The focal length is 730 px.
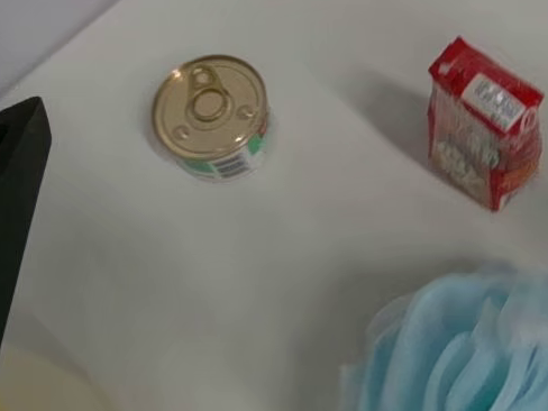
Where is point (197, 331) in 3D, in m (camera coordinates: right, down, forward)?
(-0.040, 0.066, 0.385)

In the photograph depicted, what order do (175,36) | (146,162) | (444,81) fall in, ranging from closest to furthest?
(444,81), (146,162), (175,36)

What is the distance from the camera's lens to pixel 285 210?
1.313ft

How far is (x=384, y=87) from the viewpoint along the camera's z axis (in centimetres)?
41.6

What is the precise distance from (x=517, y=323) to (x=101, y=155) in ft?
0.92

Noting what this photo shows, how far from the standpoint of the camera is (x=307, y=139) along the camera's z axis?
1.359 ft

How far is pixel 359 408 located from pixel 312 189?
0.15 meters

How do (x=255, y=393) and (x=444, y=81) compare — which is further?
(x=255, y=393)

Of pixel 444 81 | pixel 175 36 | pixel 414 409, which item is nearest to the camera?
pixel 414 409

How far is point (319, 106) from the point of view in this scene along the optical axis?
1.381ft

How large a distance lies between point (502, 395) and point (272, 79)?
25.4 centimetres

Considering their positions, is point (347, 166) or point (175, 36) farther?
point (175, 36)

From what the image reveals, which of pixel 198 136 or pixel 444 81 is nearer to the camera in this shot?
pixel 444 81

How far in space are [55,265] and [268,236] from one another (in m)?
0.13

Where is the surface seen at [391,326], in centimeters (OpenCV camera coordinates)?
(4.5, 4.5, 27.9)

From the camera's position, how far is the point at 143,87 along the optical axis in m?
0.46

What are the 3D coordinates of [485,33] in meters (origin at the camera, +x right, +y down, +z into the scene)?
(0.123, -0.101, 0.415)

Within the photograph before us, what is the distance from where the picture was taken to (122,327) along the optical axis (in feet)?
1.30

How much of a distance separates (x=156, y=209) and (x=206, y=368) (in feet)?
0.32

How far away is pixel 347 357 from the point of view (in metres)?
0.36

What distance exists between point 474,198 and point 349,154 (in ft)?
0.24

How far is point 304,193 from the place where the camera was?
40.2cm

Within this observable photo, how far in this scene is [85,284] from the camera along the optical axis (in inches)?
16.15
